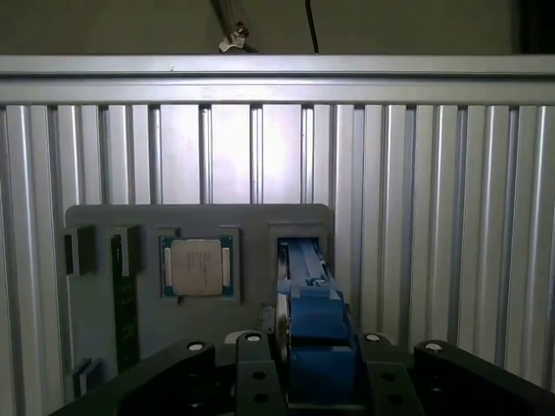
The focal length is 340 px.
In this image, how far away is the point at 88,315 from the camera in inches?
10.53

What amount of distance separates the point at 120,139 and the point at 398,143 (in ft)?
0.70

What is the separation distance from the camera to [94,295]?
0.870ft

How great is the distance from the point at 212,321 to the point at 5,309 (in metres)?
0.17

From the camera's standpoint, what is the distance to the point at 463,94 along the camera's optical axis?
0.26 m

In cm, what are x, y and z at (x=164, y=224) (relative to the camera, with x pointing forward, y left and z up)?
(25.6, 8.5, -0.9)

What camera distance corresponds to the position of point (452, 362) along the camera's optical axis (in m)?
0.10

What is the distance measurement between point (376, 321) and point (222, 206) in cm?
15.2

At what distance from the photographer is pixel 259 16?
33.98 inches

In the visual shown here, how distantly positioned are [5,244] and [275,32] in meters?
0.80

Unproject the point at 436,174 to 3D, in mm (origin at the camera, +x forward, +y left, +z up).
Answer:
(264, -122, 29)

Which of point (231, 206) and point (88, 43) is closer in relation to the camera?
point (231, 206)

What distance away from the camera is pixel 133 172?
264 millimetres

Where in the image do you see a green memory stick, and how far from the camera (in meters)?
(126, 313), 0.252 meters

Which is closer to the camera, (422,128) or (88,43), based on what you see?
(422,128)

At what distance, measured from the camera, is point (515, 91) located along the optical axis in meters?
0.26

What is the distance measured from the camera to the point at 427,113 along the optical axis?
25.9cm

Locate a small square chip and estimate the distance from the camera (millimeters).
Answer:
[198,268], 247 millimeters
